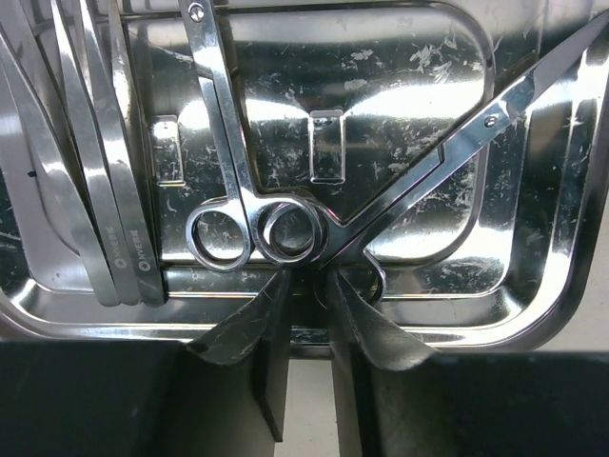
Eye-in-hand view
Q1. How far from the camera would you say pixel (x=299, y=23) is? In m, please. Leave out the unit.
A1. 0.124

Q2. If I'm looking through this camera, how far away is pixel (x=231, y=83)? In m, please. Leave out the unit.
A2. 0.131

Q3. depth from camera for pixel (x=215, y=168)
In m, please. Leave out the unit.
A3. 0.140

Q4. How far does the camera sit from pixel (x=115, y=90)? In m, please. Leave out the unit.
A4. 0.133

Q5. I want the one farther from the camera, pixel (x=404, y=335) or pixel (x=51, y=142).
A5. pixel (x=51, y=142)

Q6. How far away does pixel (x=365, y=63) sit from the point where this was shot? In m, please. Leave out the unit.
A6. 0.126

